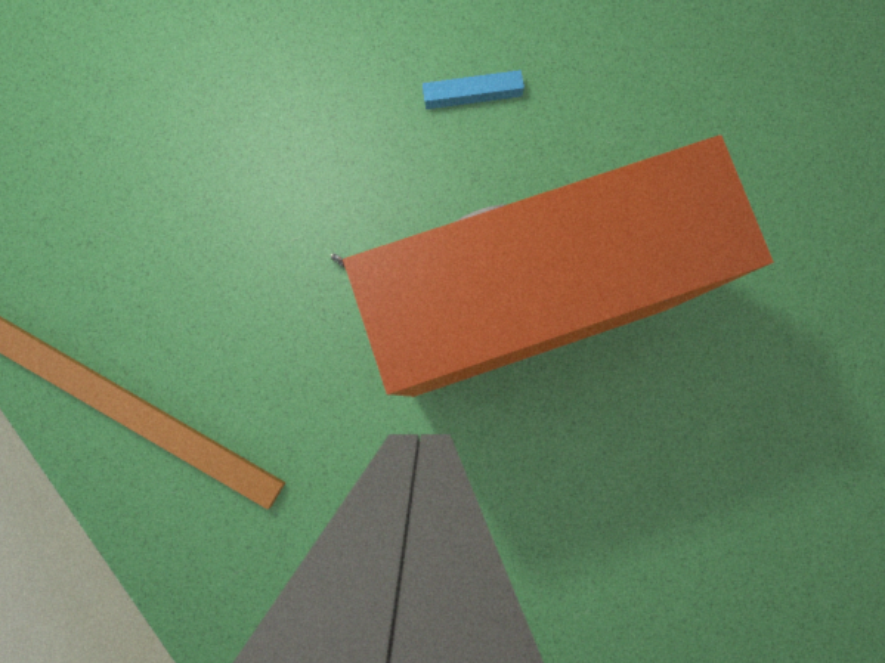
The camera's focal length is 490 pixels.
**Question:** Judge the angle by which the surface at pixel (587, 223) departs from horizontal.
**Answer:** 0 degrees

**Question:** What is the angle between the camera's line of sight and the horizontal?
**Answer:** 82 degrees

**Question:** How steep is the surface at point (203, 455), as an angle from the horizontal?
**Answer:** 0 degrees

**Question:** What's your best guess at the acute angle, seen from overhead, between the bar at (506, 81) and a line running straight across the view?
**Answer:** 8 degrees

